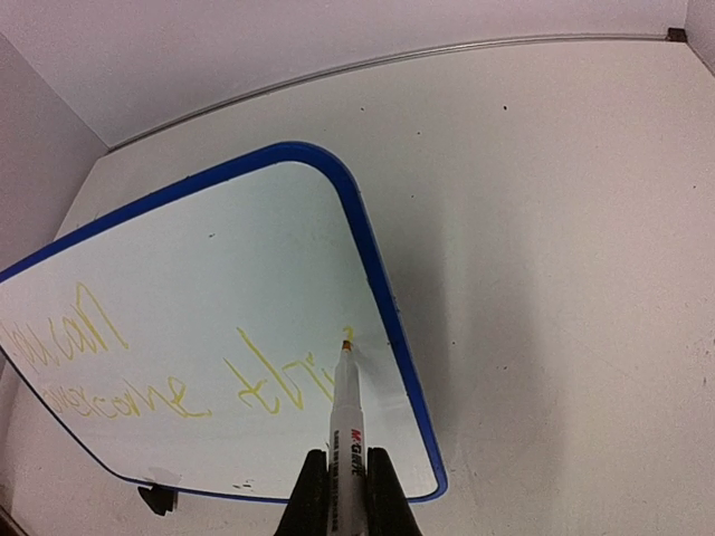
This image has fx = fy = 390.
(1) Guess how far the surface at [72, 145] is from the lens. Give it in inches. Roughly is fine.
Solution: approximately 27 in
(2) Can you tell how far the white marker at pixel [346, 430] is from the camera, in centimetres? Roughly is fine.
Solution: approximately 10 cm
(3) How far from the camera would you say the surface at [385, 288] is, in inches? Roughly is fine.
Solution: approximately 5 in
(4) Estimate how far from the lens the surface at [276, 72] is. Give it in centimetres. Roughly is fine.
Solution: approximately 58 cm
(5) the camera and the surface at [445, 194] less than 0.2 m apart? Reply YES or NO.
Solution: NO
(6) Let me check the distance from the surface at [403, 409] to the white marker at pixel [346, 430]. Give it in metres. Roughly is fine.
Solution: approximately 0.07 m
